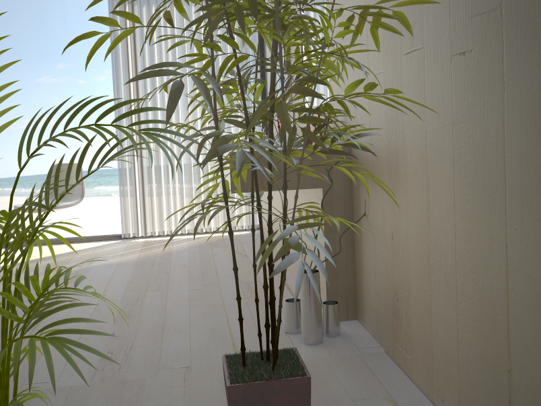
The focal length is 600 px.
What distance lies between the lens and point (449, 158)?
63.4 inches

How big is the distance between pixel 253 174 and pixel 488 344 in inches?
28.4

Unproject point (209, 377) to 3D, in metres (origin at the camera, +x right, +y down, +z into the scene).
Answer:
(-0.21, 0.61, 2.15)

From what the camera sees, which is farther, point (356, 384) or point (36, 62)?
point (36, 62)

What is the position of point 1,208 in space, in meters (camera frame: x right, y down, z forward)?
(-6.35, 0.12, 14.33)

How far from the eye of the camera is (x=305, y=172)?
49.8 inches

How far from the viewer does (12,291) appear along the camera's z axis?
11.5 feet

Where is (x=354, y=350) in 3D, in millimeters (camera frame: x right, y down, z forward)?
(327, 567, 2322)

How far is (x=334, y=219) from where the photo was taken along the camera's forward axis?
62.0 inches

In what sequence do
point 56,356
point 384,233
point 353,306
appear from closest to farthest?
point 384,233 → point 56,356 → point 353,306

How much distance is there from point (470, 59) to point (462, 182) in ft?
1.04

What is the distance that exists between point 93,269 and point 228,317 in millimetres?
1509

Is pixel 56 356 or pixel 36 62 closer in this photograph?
pixel 56 356

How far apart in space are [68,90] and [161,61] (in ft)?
35.0

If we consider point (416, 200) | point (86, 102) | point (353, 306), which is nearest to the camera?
point (86, 102)

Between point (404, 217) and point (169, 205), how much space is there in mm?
3243

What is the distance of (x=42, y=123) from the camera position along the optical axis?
14.5 meters

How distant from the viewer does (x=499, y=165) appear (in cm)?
135

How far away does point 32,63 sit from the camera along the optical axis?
46.8 ft

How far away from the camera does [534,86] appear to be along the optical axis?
3.90ft

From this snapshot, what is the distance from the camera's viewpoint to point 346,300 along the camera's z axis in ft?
8.73

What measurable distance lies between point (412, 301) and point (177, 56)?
3.51 m

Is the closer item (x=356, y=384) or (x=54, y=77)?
(x=356, y=384)
